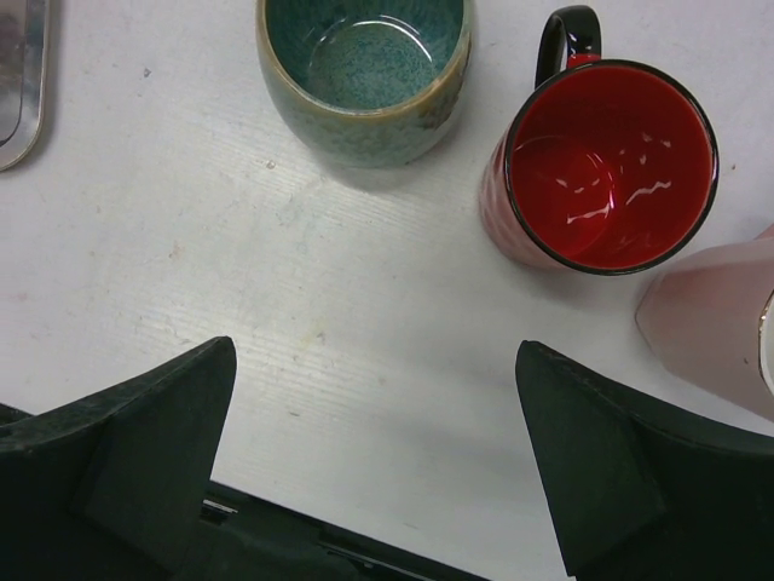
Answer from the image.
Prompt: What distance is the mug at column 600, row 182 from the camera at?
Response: 0.271 metres.

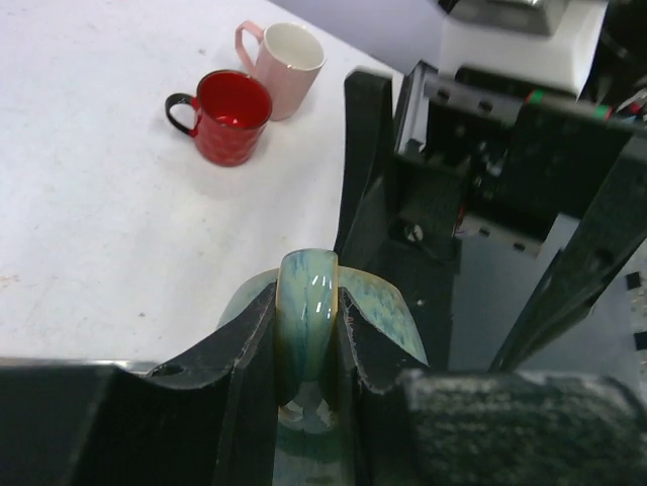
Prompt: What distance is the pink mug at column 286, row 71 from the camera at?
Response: 0.486 metres.

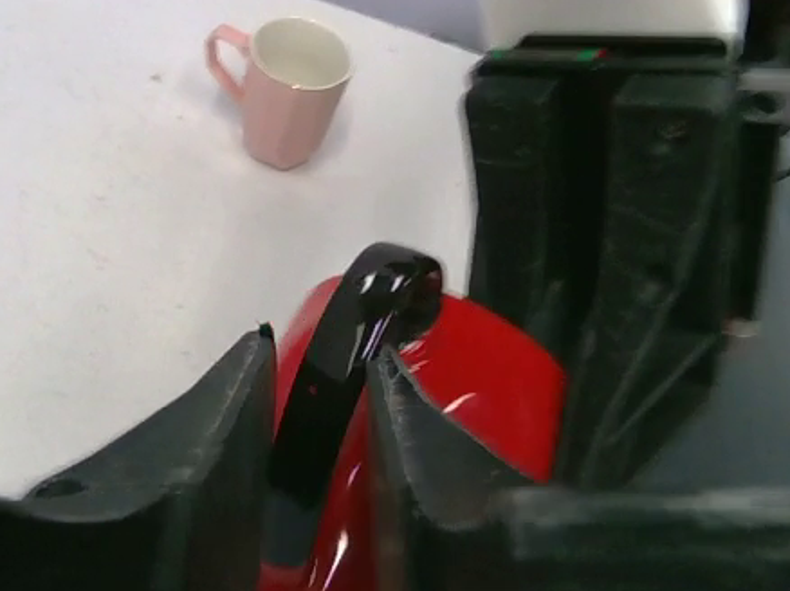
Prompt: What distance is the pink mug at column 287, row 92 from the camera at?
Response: 0.535 metres.

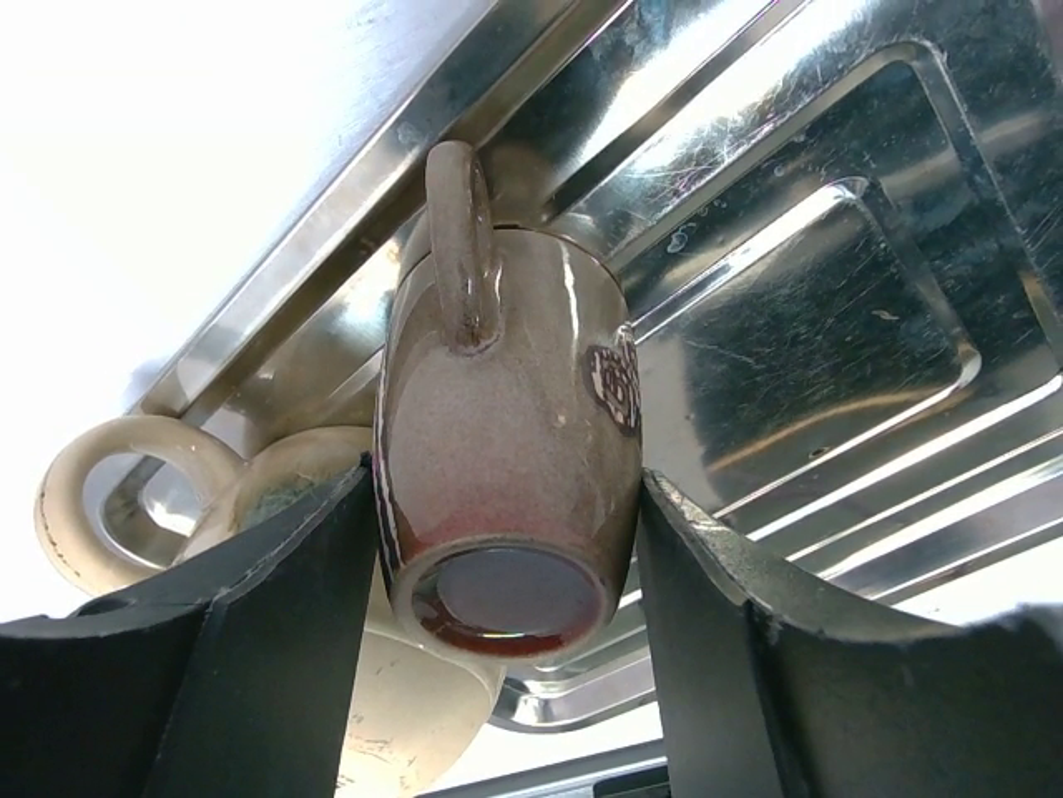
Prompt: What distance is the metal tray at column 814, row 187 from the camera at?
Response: 0.158 metres.

